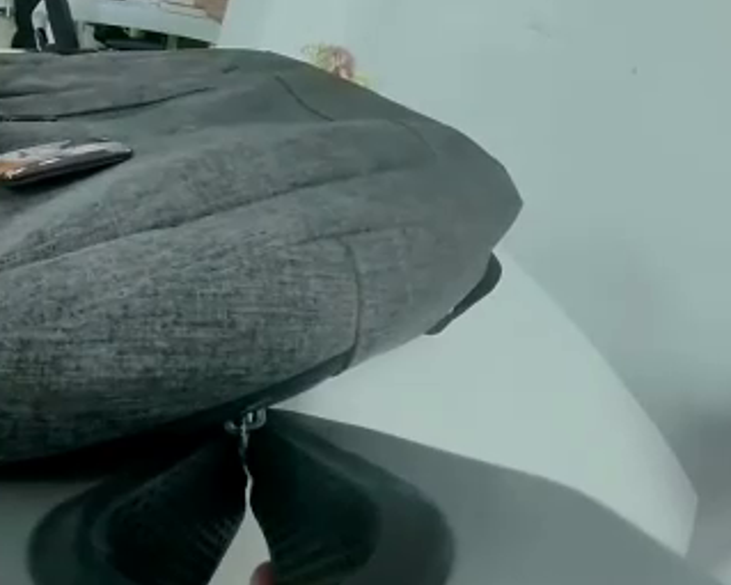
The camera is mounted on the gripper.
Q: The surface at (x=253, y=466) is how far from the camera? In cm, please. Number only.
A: 9.9
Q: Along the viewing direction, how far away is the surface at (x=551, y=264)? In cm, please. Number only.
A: 54.7
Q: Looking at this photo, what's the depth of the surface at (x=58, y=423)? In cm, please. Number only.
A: 6.1
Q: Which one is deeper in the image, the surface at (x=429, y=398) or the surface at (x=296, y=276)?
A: surface at (x=429, y=398)
